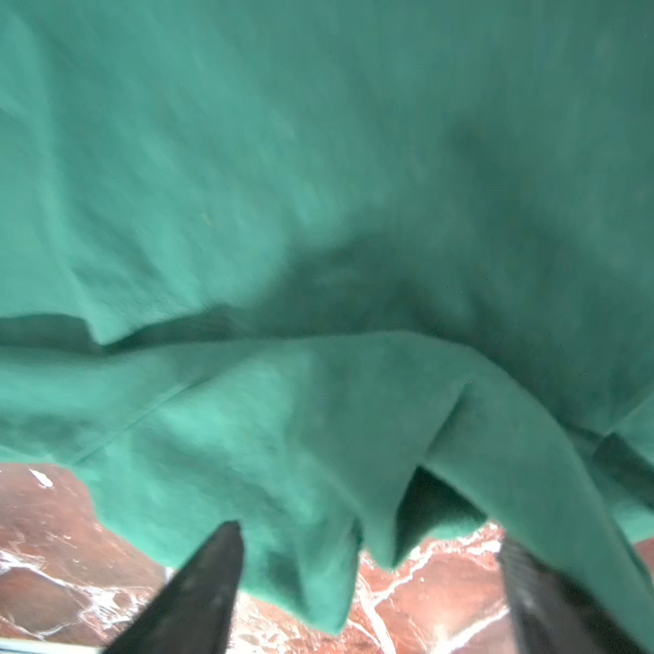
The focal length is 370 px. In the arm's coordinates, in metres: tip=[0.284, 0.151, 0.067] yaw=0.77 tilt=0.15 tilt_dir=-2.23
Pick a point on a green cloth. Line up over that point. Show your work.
Green cloth: pixel (332, 268)
Where the gripper would land: (384, 397)
Gap right in the image ~ -0.018 m
Gap up in the image ~ 0.049 m
Image right, in the arm's axes = (cos(yaw), sin(yaw)) = (cos(0.77), sin(0.77)) = (0.718, 0.696)
Image up, in the arm's axes = (-sin(yaw), cos(yaw)) = (-0.696, 0.718)
Move = gap right * image right + gap up * image up = -0.018 * (0.718, 0.696) + 0.049 * (-0.696, 0.718) = (-0.047, 0.023) m
New position = tip + move = (0.284, 0.151) + (-0.047, 0.023) = (0.237, 0.174) m
Distance to move = sqrt((-0.047)**2 + 0.023**2) = 0.052 m
Lined up already (within 0.02 m)? 0.052 >= 0.02, so no
